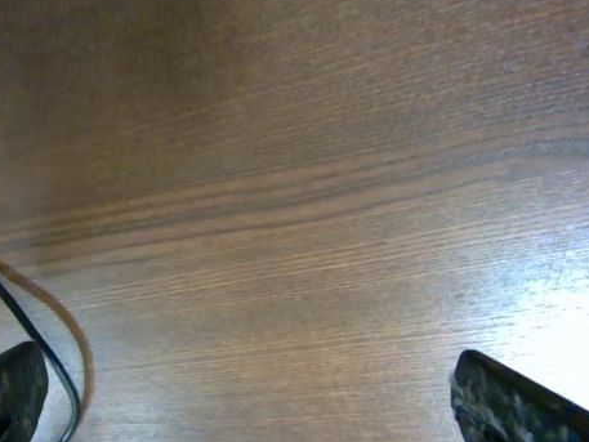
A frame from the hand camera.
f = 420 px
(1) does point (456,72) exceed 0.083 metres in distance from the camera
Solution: yes
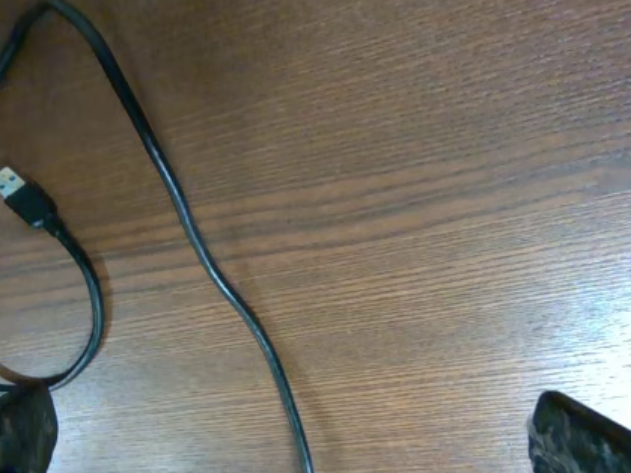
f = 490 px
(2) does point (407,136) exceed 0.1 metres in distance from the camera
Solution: yes
